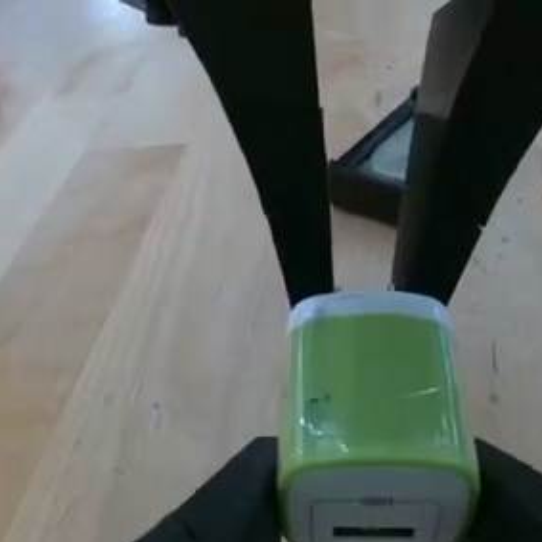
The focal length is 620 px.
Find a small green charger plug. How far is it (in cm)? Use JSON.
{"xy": [378, 410], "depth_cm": 8.6}
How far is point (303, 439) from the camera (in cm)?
8.5
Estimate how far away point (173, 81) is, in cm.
30.7
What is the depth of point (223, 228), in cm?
21.8
